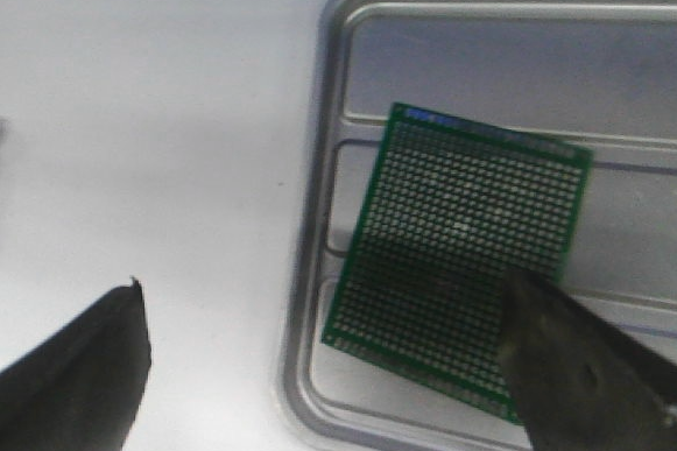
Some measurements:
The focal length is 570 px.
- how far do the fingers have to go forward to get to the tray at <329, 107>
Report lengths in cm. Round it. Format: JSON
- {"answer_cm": 9}
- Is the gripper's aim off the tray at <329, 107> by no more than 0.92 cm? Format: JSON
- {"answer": false}
